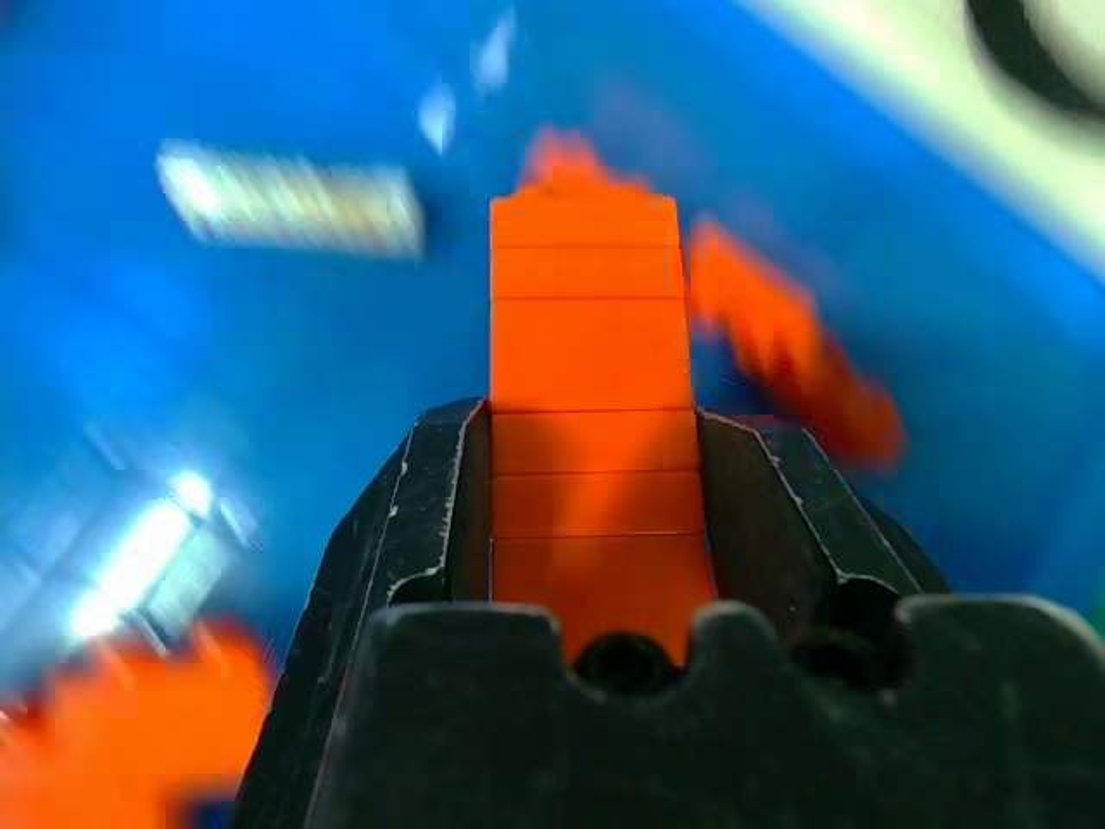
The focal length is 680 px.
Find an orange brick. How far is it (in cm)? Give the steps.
Pixel: (591, 370)
Endpoints: (492, 354), (688, 354)
Size in the image = 688 - 492 = 196 px
True size ≈ 3.1 cm
Depth = focal length * true size / size in the image = 680 * 3.1 / 196 = 10.8 cm
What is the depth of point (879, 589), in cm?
6.1
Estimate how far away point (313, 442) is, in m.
0.13
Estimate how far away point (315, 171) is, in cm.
14.3
